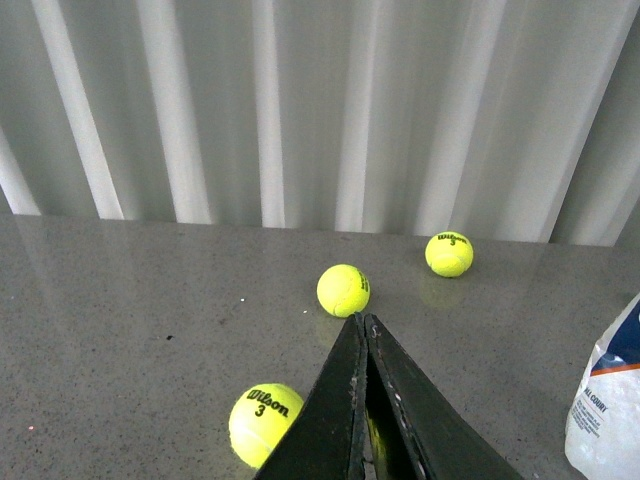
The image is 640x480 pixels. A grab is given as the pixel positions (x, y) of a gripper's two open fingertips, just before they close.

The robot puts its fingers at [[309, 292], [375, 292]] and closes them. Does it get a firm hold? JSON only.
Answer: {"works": true}

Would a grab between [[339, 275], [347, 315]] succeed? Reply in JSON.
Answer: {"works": true}

